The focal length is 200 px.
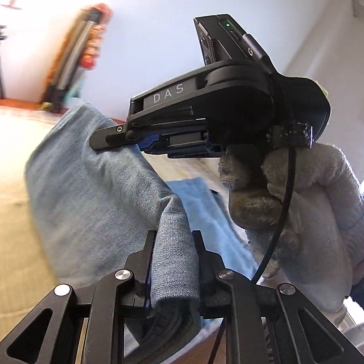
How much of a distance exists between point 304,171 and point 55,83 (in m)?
0.570

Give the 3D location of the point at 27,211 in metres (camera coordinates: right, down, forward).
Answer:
(-0.234, 0.045, 0.237)

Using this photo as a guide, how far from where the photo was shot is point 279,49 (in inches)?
34.70

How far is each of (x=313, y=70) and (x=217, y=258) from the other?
138.5 centimetres

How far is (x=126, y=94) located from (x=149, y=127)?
59.3 cm

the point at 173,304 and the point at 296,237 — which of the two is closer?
the point at 173,304

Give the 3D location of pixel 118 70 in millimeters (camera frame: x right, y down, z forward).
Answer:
(-199, -353, 545)

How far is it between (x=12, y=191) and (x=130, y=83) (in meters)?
0.514

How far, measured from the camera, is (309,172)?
0.330 feet

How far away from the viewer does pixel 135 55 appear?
1.781 feet

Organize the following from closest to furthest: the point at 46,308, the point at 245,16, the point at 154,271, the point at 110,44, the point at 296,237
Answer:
the point at 46,308, the point at 154,271, the point at 296,237, the point at 110,44, the point at 245,16

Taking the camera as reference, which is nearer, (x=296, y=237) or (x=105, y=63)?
(x=296, y=237)

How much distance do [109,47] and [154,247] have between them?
60.3 cm

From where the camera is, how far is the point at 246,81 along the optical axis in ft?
0.275

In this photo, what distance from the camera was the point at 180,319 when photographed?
0.071 metres

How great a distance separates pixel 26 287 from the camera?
15.8 centimetres

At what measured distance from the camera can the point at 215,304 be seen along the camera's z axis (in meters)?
0.066

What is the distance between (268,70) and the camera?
0.091m

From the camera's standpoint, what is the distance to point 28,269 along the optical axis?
177 millimetres

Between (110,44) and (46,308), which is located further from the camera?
(110,44)

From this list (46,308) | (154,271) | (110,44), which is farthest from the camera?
(110,44)

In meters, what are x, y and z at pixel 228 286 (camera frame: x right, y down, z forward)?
(0.019, 0.041, 0.070)

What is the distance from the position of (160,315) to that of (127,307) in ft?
0.051
